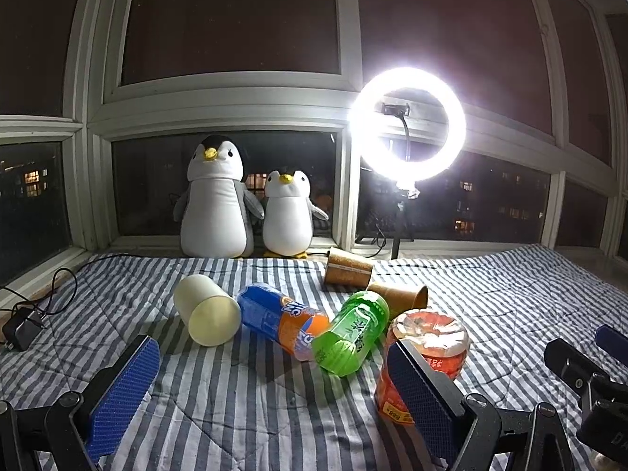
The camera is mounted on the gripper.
Q: Getting the green bottle to the white cup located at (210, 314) means moving it which way on screen, right or left?
A: Left
Q: Would you say the white cup is wider than 9cm?
A: No
